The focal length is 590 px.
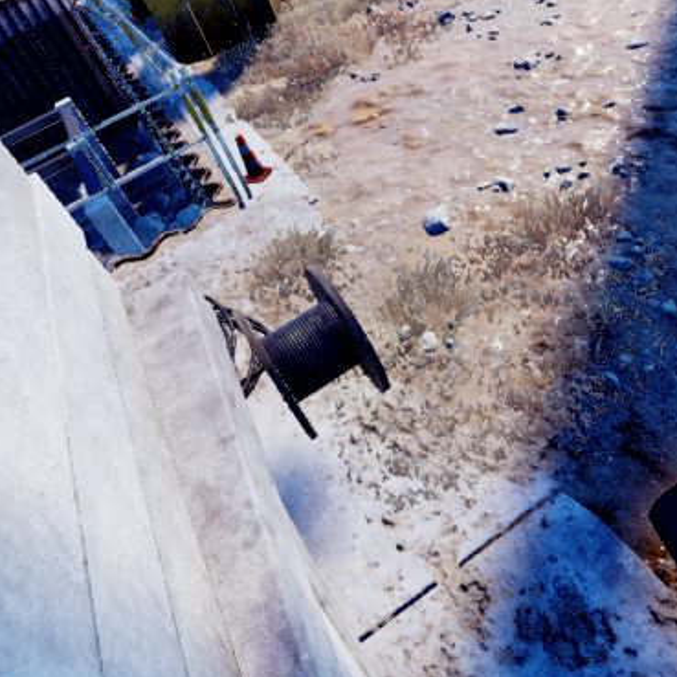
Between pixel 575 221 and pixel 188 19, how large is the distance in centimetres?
762

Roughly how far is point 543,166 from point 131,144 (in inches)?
1047

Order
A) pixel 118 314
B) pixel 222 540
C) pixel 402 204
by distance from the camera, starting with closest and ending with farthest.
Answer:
1. pixel 222 540
2. pixel 118 314
3. pixel 402 204

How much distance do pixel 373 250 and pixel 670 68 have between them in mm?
3275

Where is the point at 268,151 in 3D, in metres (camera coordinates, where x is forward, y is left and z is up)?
(6.44, 0.76, 2.11)

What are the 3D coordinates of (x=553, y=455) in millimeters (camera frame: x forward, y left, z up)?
(3048, -1121, -595)

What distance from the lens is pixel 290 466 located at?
3.58 meters

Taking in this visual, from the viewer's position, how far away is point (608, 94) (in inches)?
199

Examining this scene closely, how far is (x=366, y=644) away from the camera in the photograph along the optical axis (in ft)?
9.21

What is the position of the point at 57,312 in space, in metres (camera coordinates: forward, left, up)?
(1.57, 0.73, 0.07)

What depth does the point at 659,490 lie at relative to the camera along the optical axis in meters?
2.76

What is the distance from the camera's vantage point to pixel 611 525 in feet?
9.02

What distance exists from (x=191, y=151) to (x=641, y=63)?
201 inches

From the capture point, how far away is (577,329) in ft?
11.2

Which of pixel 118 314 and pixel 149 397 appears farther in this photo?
pixel 118 314

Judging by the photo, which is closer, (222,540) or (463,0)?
(222,540)

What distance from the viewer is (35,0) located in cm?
2329

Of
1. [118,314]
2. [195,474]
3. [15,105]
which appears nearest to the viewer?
[195,474]

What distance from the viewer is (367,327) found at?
4.06 meters

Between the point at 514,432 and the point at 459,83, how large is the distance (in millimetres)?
4416

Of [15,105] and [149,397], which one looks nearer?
[149,397]

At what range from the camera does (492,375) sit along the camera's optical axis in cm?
348

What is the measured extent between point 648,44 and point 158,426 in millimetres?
5903
